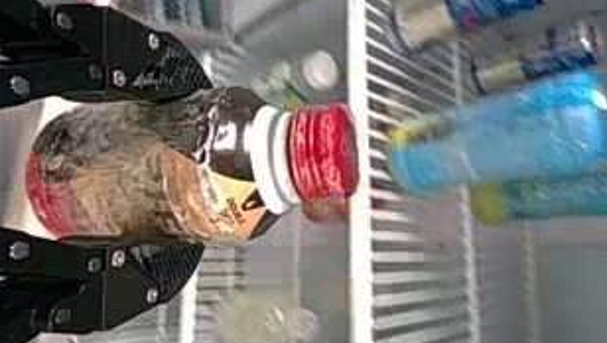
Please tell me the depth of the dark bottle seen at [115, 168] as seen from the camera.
Its depth is about 163 millimeters.

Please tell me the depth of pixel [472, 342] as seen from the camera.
Its depth is about 415 millimeters.

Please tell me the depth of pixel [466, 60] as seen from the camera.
Its depth is about 475 millimeters.

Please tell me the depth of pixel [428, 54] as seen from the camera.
Its depth is about 439 millimeters.

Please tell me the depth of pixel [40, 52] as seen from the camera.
Its depth is about 127 millimeters.

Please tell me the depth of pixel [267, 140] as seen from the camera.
Its depth is about 147 millimeters.

